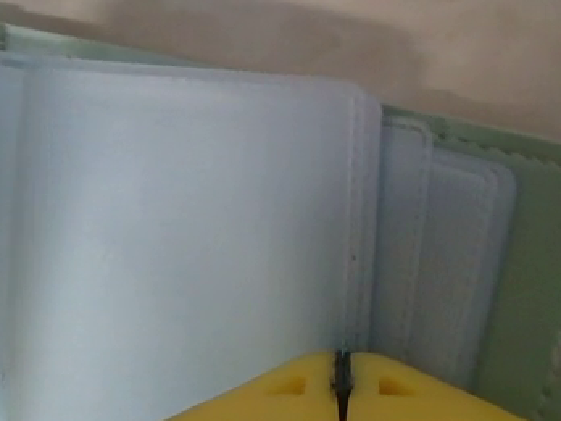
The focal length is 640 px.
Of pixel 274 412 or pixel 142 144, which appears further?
pixel 142 144

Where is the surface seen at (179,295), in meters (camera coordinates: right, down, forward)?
(-0.015, 0.013, 0.101)

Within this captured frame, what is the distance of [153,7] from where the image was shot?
0.104 m

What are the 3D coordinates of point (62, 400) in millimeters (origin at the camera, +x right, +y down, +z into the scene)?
(-36, 31, 112)

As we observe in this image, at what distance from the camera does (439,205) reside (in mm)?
88

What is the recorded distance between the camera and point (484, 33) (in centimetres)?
8.6

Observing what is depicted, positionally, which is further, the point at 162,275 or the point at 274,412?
the point at 162,275

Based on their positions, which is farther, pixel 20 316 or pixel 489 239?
pixel 20 316

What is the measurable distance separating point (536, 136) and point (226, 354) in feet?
0.185

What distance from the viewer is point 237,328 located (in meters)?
0.100

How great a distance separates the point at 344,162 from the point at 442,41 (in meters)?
0.023

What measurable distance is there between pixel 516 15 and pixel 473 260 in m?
0.035

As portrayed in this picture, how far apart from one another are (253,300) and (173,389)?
21 mm

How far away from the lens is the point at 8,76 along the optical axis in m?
0.107

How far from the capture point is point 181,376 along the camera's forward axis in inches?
4.10

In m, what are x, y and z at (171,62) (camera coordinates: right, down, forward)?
(-0.018, -0.024, 0.104)

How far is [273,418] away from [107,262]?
4.3cm

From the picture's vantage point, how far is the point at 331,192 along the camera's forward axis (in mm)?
91

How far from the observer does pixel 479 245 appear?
88 millimetres

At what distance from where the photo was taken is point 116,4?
0.348ft
